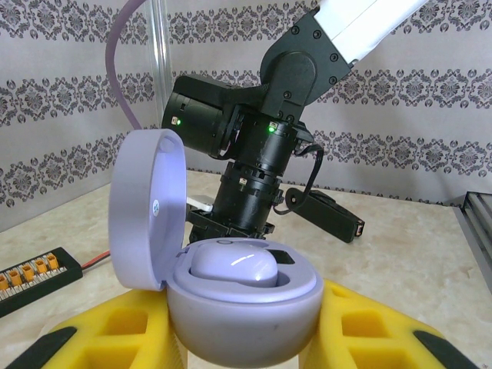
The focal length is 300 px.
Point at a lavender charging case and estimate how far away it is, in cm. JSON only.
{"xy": [234, 324], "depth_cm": 6.6}
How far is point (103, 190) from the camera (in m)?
0.66
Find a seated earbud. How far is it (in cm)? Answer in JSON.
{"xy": [243, 263], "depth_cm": 7.8}
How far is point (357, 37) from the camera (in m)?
0.24
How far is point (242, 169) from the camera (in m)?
0.28
